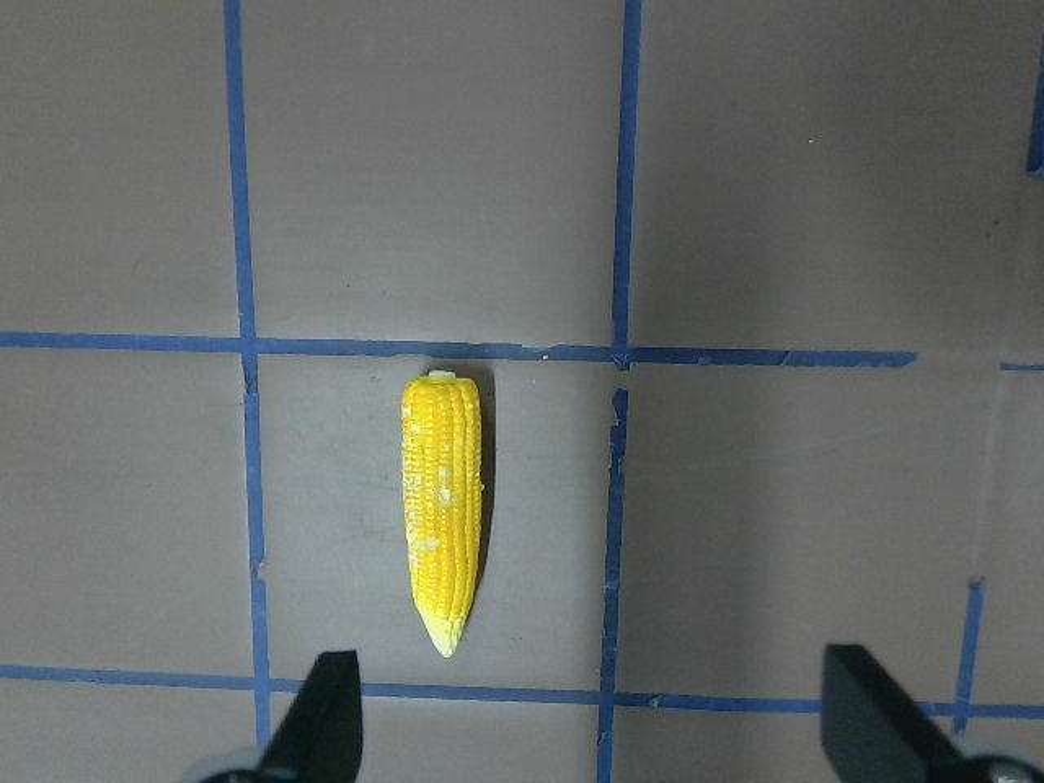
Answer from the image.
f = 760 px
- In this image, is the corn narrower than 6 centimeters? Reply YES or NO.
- YES
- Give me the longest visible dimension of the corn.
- I'd say 18.4 centimeters.
